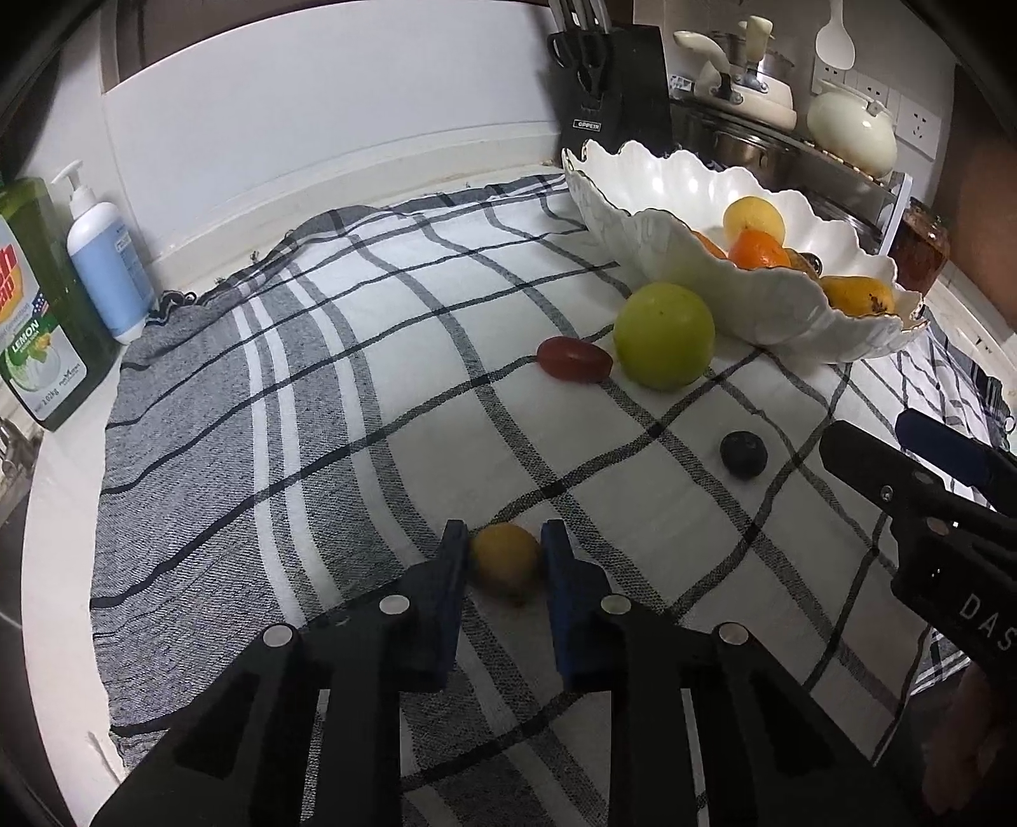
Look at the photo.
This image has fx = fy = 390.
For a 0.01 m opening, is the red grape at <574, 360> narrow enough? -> No.
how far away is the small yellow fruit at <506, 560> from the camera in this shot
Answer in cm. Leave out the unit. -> 10.8
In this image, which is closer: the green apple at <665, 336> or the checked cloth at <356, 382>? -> green apple
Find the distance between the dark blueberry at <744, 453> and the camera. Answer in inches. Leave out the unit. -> 5.4
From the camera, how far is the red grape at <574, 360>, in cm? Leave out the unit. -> 16.7
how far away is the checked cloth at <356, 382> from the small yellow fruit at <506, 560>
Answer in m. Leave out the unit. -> 0.117
